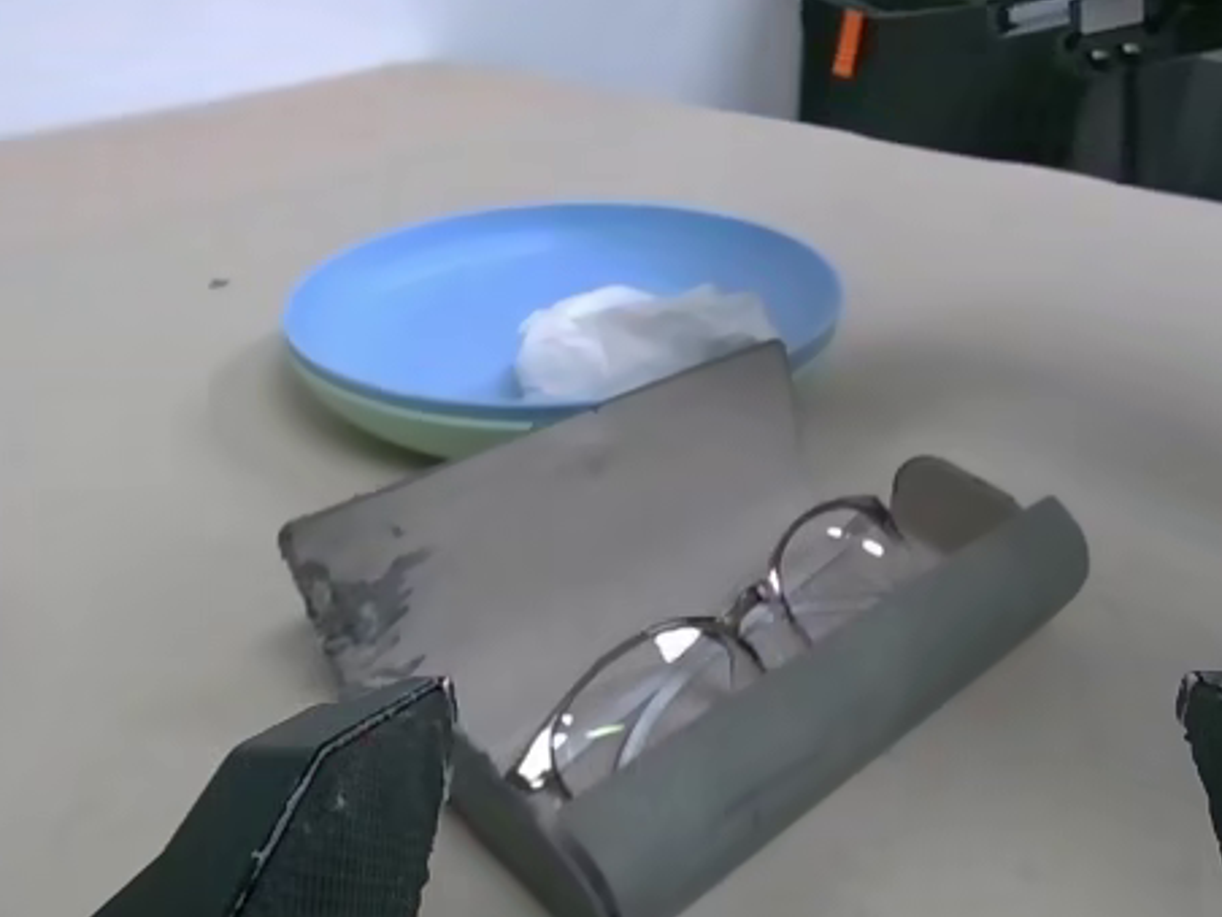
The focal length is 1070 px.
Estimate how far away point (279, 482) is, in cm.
32.2
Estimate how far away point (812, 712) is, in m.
0.204
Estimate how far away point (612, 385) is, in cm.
31.6
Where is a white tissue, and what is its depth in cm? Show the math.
Pixel: (604, 344)
Endpoints: (517, 372), (748, 295)
Size in pixels = √((748 - 517)² + (372 - 295)²) = 243 px
Physical size ≈ 7.4 cm
Depth = focal length · physical size / size in pixels = 1070 · 7.4 / 243 = 32.6 cm
